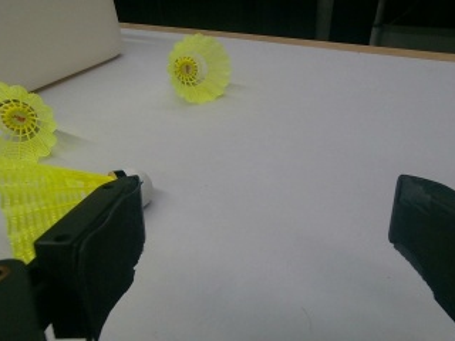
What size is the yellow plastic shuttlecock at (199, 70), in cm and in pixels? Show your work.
Physical size ≈ 6.5 cm
Edges: (199, 34), (199, 103)
Size in the image = 103 − 34 = 69 px
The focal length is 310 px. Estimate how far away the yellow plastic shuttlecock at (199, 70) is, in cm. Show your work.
Distance = focal length × physical size / size in the image = 310 × 6.5 / 69 = 29.2 cm
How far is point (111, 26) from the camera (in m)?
0.410
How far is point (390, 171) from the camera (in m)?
0.217
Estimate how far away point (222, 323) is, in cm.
13.8
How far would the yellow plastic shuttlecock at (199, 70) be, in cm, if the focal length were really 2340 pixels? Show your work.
Distance = focal length × physical size / size in the image = 2340 × 6.5 / 69 = 220.4 cm
